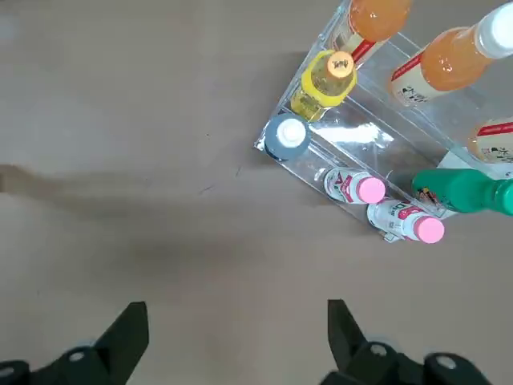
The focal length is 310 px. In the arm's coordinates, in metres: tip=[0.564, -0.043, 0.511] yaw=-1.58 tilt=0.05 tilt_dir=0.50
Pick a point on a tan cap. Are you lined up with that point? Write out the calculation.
Tan cap: pixel (341, 63)
Going straight down, the gripper lands at: (259, 201)
Gap right in the picture ≈ 0.094 m
Gap up in the picture ≈ 0.179 m
Picture right, in the arm's axes = (cos(yaw), sin(yaw)) = (cos(-1.58), sin(-1.58)) = (-0.009, -1.000)
Picture up, in the arm's axes = (-sin(yaw), cos(yaw)) = (1.000, -0.009)
Move = gap right × picture right + gap up × picture up = 0.094 × (-0.009, -1.000) + 0.179 × (1.000, -0.009) = (0.178, -0.096) m
Target = tip + move = (0.564, -0.043) + (0.178, -0.096) = (0.742, -0.139) m
Distance to move = √(0.178² + (-0.096)²) = 0.202 m
Lined up (within 0.02 m)? 0.202 ≥ 0.02, so no
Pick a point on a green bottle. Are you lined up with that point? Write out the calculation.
Green bottle: pixel (463, 190)
Going straight down, the gripper lands at: (259, 201)
Gap right in the picture ≈ 0.286 m
Gap up in the picture ≈ 0.036 m
Picture right, in the arm's axes = (cos(yaw), sin(yaw)) = (cos(-1.58), sin(-1.58)) = (-0.009, -1.000)
Picture up, in the arm's axes = (-sin(yaw), cos(yaw)) = (1.000, -0.009)
Move = gap right × picture right + gap up × picture up = 0.286 × (-0.009, -1.000) + 0.036 × (1.000, -0.009) = (0.033, -0.286) m
Target = tip + move = (0.564, -0.043) + (0.033, -0.286) = (0.597, -0.329) m
Distance to move = √(0.033² + (-0.286)²) = 0.288 m
Lined up (within 0.02 m)? 0.288 ≥ 0.02, so no
